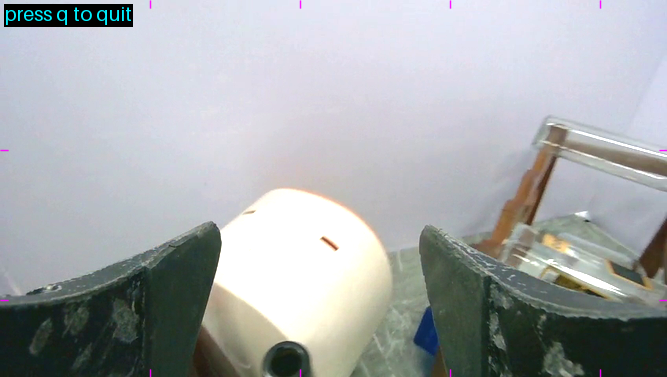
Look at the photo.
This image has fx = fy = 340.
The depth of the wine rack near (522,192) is 449 millimetres.
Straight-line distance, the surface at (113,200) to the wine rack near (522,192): 588 millimetres.
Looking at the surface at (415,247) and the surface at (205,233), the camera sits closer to the surface at (205,233).
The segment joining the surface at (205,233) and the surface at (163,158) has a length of 425 millimetres.
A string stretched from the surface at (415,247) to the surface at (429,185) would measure 146 millimetres.
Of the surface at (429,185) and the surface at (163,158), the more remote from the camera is the surface at (429,185).
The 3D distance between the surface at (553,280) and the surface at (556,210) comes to 482 millimetres.
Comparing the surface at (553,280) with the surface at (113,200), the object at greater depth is the surface at (113,200).
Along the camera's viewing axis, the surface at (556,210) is 817 millimetres out.
